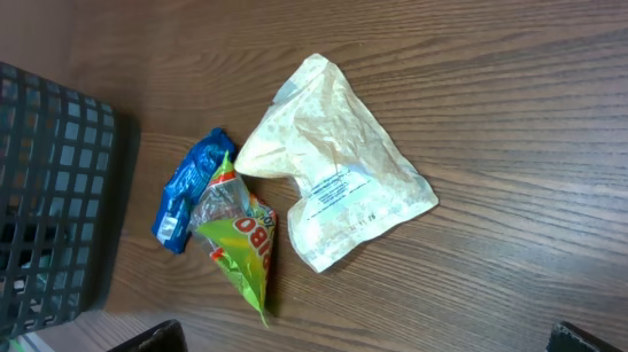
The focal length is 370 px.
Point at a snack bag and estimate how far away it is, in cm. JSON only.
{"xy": [233, 219], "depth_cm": 38.8}
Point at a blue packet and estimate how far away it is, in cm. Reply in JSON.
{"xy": [185, 188], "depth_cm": 45.3}
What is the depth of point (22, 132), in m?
0.459
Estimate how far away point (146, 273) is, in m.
0.554
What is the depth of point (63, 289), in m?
0.543
